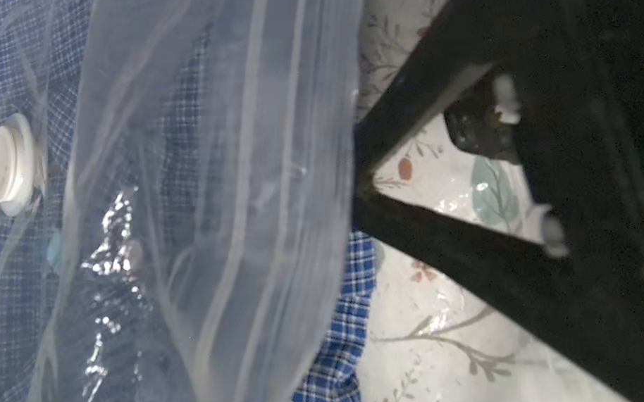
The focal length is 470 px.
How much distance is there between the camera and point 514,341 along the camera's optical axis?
194 millimetres

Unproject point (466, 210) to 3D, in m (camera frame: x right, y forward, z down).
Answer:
(0.052, 0.196, 0.003)

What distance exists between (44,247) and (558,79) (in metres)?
0.266

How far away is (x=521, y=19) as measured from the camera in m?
0.063

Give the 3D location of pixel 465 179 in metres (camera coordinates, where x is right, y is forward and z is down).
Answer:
(0.052, 0.196, -0.009)

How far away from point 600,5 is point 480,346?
6.19 inches

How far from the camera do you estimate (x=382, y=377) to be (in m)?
0.208

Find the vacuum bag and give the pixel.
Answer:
(190, 74)

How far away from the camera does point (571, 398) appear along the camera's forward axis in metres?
0.190

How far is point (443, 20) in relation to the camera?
0.076 meters

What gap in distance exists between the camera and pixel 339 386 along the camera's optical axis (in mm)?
199

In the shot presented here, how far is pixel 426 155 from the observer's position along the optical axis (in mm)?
200

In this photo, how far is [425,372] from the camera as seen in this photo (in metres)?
0.204
